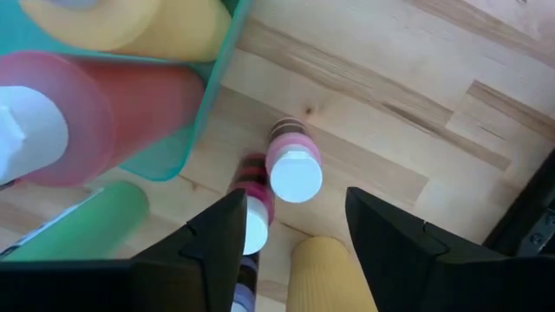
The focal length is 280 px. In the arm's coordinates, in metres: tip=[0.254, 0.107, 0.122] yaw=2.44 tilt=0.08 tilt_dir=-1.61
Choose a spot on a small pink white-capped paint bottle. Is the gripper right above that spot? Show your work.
Small pink white-capped paint bottle: at (293, 159)
Where the gripper would land: (300, 171)
Error right in the image ≈ -0.003 m
Error up in the image ≈ 0.007 m
Image right, in the arm's axes = (cos(yaw), sin(yaw)) = (cos(2.44), sin(2.44)) = (-0.764, 0.645)
Image up, in the arm's axes = (-sin(yaw), cos(yaw)) = (-0.645, -0.764)
Move = error right · image right + error up · image up = -0.003 · (-0.764, 0.645) + 0.007 · (-0.645, -0.764) = (-0.002, -0.007) m
Target = tip + move = (0.254, 0.107) + (-0.002, -0.007) = (0.252, 0.100) m
Length of the move = √((-0.002)² + (-0.007)²) = 0.007 m
Lined up (within 0.02 m)? 0.007 < 0.02, so yes
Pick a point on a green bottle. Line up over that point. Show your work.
Green bottle: at (85, 233)
Where the gripper would land: (300, 171)
Error right in the image ≈ -0.138 m
Error up in the image ≈ -0.054 m
Image right, in the arm's axes = (cos(yaw), sin(yaw)) = (cos(2.44), sin(2.44)) = (-0.764, 0.645)
Image up, in the arm's axes = (-sin(yaw), cos(yaw)) = (-0.645, -0.764)
Move = error right · image right + error up · image up = -0.138 · (-0.764, 0.645) + (-0.054) · (-0.645, -0.764) = (0.140, -0.048) m
Target = tip + move = (0.254, 0.107) + (0.140, -0.048) = (0.394, 0.059) m
Length of the move = √(0.140² + (-0.048)²) = 0.148 m
Lined up to begin with (within 0.02 m)? 0.148 ≥ 0.02, so no
